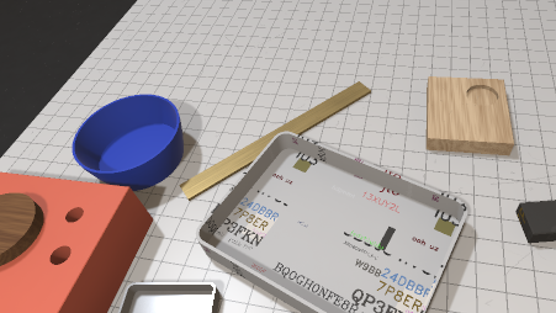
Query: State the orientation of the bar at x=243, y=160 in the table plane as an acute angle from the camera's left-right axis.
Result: approx. 33°
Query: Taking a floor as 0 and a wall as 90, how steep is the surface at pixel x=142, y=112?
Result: approx. 77°
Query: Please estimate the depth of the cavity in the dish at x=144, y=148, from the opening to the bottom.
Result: approx. 29 mm
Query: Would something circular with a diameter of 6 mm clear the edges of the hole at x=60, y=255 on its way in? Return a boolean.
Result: true
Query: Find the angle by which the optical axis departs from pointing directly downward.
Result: approx. 40°
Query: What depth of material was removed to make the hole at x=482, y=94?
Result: approx. 4 mm
